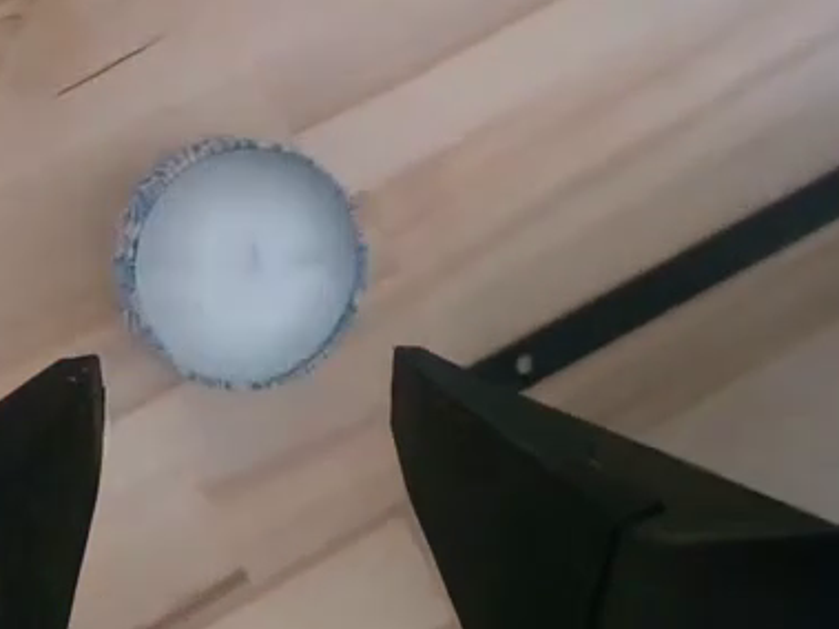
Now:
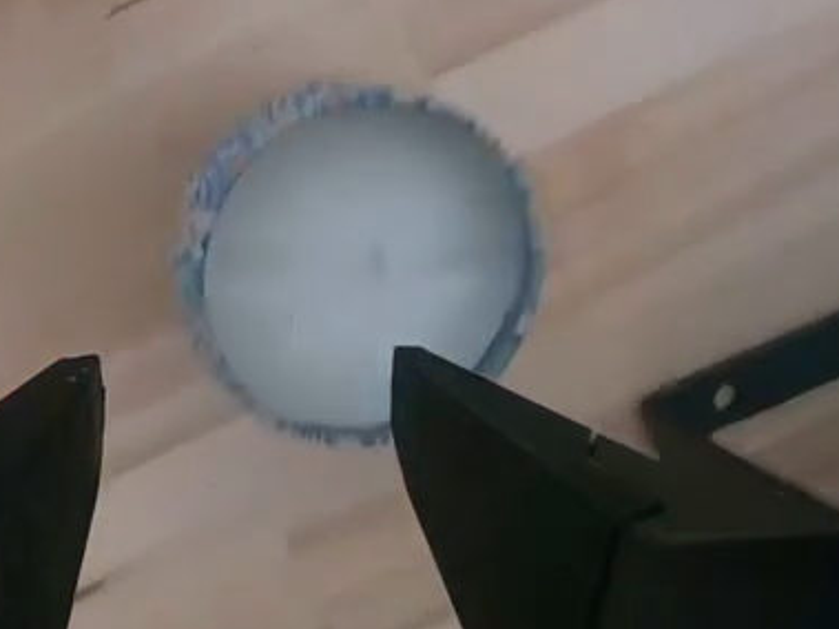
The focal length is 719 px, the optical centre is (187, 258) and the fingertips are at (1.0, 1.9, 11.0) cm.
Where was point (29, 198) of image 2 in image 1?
[2, 225]
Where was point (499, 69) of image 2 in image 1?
[341, 128]
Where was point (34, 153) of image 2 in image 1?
[5, 193]
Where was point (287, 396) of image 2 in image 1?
[197, 354]
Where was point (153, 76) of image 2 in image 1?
[93, 136]
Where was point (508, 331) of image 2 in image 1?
[350, 305]
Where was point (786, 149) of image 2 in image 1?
[548, 181]
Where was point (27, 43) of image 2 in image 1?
[1, 114]
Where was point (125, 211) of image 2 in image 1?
[73, 231]
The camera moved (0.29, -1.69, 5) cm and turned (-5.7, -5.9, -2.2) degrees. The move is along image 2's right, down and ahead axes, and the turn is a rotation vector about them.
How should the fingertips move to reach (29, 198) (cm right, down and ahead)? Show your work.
In image 1: (2, 225)
Lens distortion: small
With the camera's turn undone = (2, 225) rotated by (5.7, 5.9, 2.2) degrees = (81, 149)
Disparity in x = 81 - 29 = 52 px
Pixels from centre = 81 - 187 = -106 px
Depth = (focal length * move right - pixels from centre * move ahead) / disparity = (719 * 0.29 - (-106) * 5) / 52 = (208.51 - (-530)) / 52 = 738.51 / 52 = 14.2 cm
Right of the camera = (x - centre x) * depth / focal length = (29 - 187) * 14.2 / 719 = -3.1 cm
Down from the camera = (y - centre y) * depth / focal length = (198 - 258) * 14.2 / 719 = -1.2 cm
Offset = (right, down, depth) - fingertips = (-3.1, -1.2, 14.2) - (1.0, 1.9, 11.0) = (-4.1, -3.1, 3.2) cm
Between the fingers? no
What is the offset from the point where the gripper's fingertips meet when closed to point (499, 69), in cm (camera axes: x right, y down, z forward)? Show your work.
In image 1: (341, 128)
Lens distortion: small
With the camera's turn undone = (341, 128) rotated by (5.7, 5.9, 2.2) degrees = (432, 55)
Disparity in x = 432 - 499 = -67 px
Pixels from centre = 432 - 187 = 245 px
Depth = (focal length * move right - pixels from centre * move ahead) / disparity = (719 * 0.29 - 245 * 5) / (-67) = (208.51 - 1225) / (-67) = -1016.49 / (-67) = 15.2 cm
Right of the camera = (x - centre x) * depth / focal length = (499 - 187) * 15.2 / 719 = 6.6 cm
Down from the camera = (y - centre y) * depth / focal length = (69 - 258) * 15.2 / 719 = -4.0 cm
Offset = (right, down, depth) - fingertips = (6.6, -4.0, 15.2) - (1.0, 1.9, 11.0) = (5.6, -5.9, 4.2) cm
Between the fingers? no
